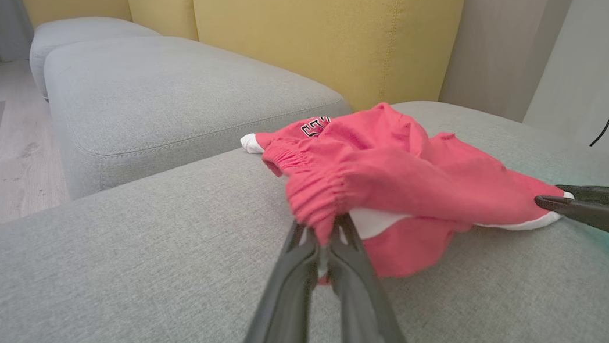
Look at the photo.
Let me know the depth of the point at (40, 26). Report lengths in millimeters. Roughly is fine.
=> Approx. 1776 millimetres.
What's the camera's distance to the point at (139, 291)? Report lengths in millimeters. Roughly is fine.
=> Approx. 162 millimetres.
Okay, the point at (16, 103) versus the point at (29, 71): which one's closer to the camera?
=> The point at (16, 103).
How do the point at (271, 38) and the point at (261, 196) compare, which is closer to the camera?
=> The point at (261, 196).
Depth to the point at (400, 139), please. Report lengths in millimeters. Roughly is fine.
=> Approx. 214 millimetres.
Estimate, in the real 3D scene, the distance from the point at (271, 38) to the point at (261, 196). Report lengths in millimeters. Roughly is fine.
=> Approx. 818 millimetres.
